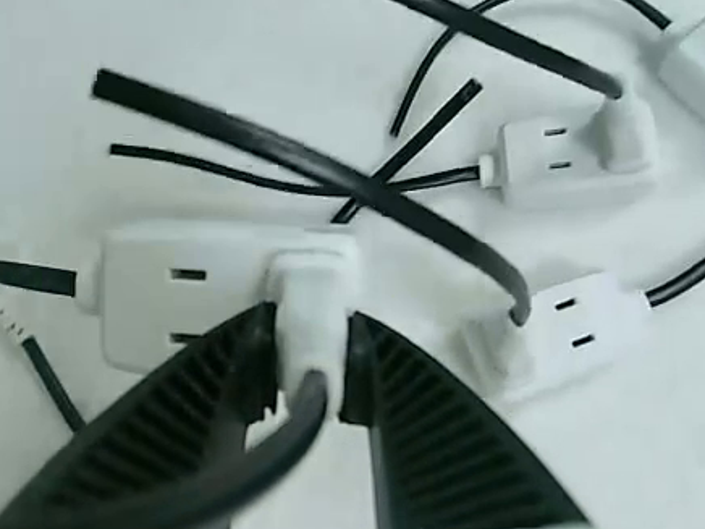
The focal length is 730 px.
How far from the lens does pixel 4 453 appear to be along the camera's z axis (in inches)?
10.62

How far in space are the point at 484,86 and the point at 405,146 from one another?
0.04 metres

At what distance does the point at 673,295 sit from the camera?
24.4cm

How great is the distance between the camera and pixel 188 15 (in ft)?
1.01

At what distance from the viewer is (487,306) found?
0.840ft

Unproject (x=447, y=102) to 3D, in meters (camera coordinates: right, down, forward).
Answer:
(0.036, -0.061, 0.278)

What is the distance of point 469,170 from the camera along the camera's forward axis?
264 mm

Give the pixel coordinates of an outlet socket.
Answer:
[177, 293]

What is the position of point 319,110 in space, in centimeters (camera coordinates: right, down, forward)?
(-1.3, -6.1, 28.6)

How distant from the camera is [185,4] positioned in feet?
1.02

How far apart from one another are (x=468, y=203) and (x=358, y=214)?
0.04 m

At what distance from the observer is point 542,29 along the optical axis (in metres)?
0.28

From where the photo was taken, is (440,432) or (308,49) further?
(308,49)

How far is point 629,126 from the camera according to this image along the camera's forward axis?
22.7 cm

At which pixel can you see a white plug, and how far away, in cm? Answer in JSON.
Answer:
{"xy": [309, 293], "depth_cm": 13.6}

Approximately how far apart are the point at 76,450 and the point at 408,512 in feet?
0.14

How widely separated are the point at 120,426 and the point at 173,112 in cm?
5.7

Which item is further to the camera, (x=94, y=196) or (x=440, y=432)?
(x=94, y=196)

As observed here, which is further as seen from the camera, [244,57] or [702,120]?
[244,57]
